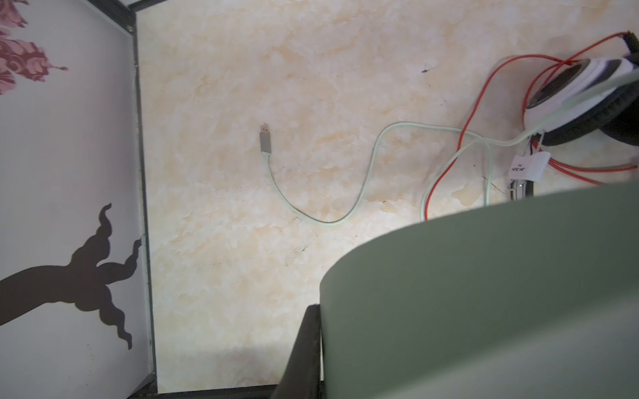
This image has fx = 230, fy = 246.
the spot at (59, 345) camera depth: 35.1 centimetres
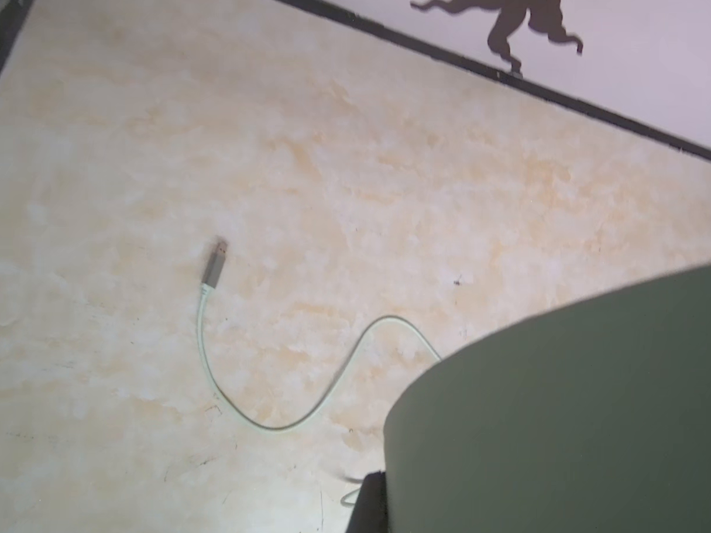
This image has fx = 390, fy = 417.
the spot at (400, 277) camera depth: 47.6 centimetres
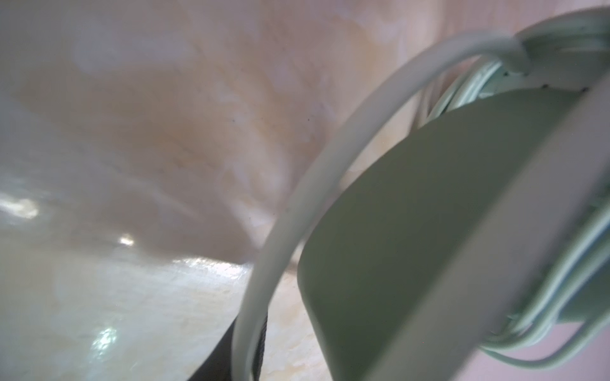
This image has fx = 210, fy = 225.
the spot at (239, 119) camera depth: 7.1 centimetres
